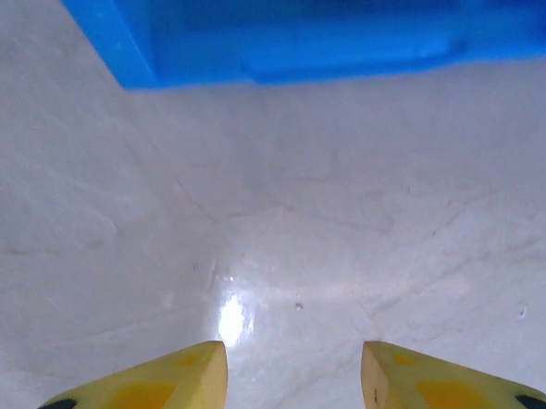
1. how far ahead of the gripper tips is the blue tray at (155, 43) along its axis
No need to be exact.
Approximately 6 centimetres
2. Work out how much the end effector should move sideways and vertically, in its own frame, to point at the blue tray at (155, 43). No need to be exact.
4 centimetres left, then 7 centimetres up
